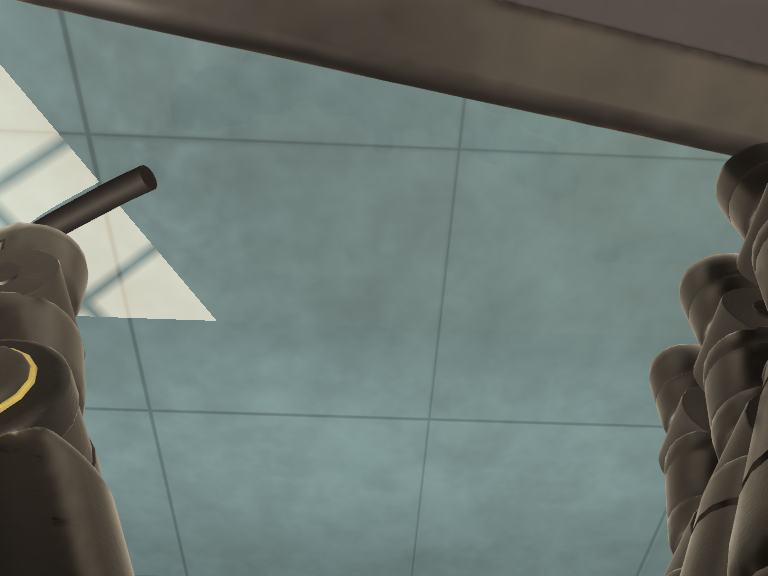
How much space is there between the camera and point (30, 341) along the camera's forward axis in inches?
4.16

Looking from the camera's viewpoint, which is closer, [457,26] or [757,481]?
[757,481]

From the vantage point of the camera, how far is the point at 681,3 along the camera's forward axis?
0.154 metres

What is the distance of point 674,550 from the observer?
13.0 cm

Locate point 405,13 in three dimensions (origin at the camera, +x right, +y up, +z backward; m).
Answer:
(0.006, 0.072, -0.155)

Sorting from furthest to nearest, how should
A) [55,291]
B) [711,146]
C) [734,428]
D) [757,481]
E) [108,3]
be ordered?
[711,146], [108,3], [55,291], [734,428], [757,481]

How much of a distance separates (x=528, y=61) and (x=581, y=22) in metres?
0.016

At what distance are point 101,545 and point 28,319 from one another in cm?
5.6

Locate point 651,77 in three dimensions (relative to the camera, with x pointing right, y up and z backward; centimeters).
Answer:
(7.6, 6.0, -16.7)

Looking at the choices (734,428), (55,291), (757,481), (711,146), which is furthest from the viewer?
(711,146)

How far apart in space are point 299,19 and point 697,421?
0.469 feet

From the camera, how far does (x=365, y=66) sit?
163 mm

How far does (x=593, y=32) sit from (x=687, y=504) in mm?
121

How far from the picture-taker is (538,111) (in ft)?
0.572

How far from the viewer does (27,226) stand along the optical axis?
0.149m

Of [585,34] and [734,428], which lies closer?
[734,428]

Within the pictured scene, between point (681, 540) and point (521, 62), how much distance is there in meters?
0.124

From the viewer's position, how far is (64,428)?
9.7cm

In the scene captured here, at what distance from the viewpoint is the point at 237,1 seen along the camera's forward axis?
0.495 ft

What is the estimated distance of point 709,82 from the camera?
16.9 cm

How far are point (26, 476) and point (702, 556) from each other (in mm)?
95

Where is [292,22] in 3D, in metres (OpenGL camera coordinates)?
(-0.024, 0.070, -0.154)
